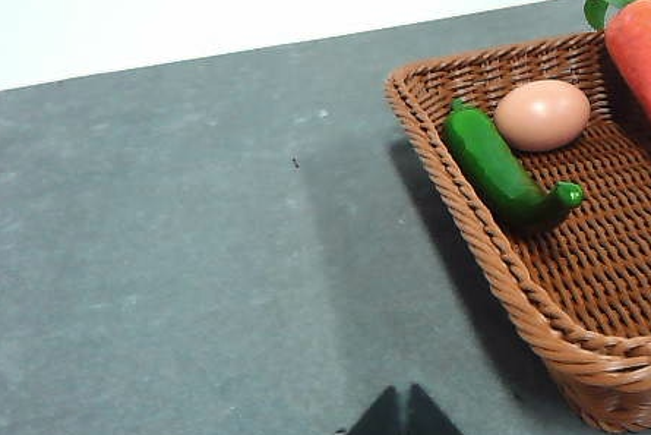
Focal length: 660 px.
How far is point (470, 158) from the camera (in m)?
0.379
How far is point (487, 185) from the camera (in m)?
0.359
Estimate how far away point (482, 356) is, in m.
0.302
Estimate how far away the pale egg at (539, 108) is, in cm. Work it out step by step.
Physical span ≈ 4.6 cm
Endpoints: (526, 82), (559, 147)
Span in the image = sqrt((559 - 526)^2 + (147 - 82)^2) = 73 px
Depth = focal length * physical span / span in the image = 660 * 4.6 / 73 = 41.6 cm
